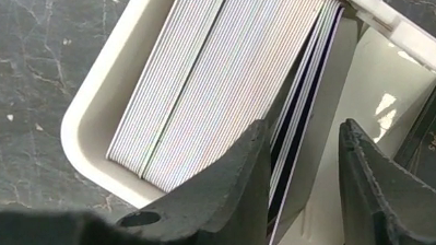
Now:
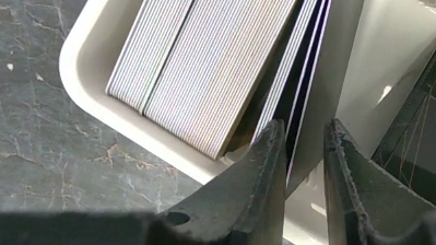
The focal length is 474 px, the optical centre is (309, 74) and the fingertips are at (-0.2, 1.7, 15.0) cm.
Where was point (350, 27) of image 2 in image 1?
[342, 84]
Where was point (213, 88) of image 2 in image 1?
[212, 149]
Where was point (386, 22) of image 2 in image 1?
[377, 76]
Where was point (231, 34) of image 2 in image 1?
[229, 98]
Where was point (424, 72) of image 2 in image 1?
[415, 125]
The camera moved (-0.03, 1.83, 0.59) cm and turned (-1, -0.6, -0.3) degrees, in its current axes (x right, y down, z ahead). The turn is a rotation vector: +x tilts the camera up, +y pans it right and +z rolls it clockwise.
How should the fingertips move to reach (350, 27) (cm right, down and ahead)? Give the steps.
Same point in image 1: (342, 84)
Lens distortion: small
With the camera's turn undone = (342, 84) rotated by (1, 0.6, 0.3) degrees = (347, 76)
Disparity in y = 76 - 27 = 49 px
Pixels from centre = 76 - 74 = 2 px
Depth = (focal length × move down - pixels from centre × move ahead) / disparity = (474 × 1.83 - 2 × 0.59) / 49 = (867.42 - 1.18) / 49 = 866.24 / 49 = 17.7 cm
Right of the camera = (x - centre x) × depth / focal length = (350 - 309) × 17.7 / 474 = 1.5 cm
Down from the camera = (y - centre y) × depth / focal length = (27 - 74) × 17.7 / 474 = -1.8 cm
Offset = (right, down, depth) - fingertips = (1.5, -1.8, 17.7) - (-0.2, 1.7, 15.0) = (1.7, -3.5, 2.7) cm
Between the fingers? no
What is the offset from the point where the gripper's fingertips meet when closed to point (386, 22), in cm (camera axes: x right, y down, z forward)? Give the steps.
Same point in image 1: (377, 76)
Lens distortion: small
With the camera's turn undone = (377, 76) rotated by (1, 0.6, 0.3) degrees = (382, 68)
Disparity in y = 68 - 22 = 46 px
Pixels from centre = 68 - 74 = -6 px
Depth = (focal length × move down - pixels from centre × move ahead) / disparity = (474 × 1.83 - (-6) × 0.59) / 46 = (867.42 - (-3.54)) / 46 = 870.96 / 46 = 18.9 cm
Right of the camera = (x - centre x) × depth / focal length = (386 - 309) × 18.9 / 474 = 3.1 cm
Down from the camera = (y - centre y) × depth / focal length = (22 - 74) × 18.9 / 474 = -2.1 cm
Offset = (right, down, depth) - fingertips = (3.1, -2.1, 18.9) - (-0.2, 1.7, 15.0) = (3.3, -3.8, 3.9) cm
Between the fingers? no
